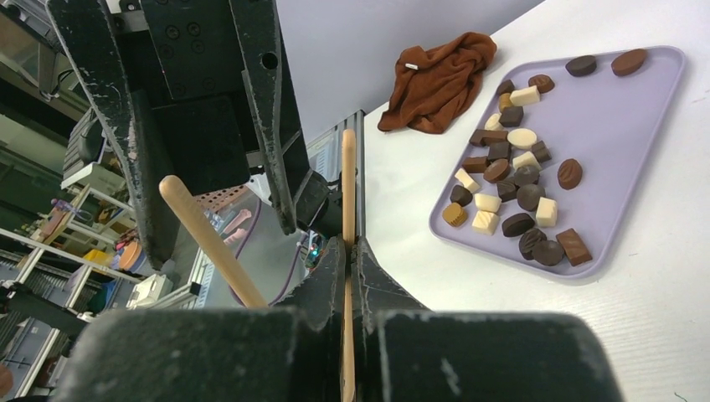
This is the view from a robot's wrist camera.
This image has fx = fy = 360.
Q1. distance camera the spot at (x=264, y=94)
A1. 0.157m

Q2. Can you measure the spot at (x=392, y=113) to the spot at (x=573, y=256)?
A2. 0.427m

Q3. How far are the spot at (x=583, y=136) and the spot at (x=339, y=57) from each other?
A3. 0.481m

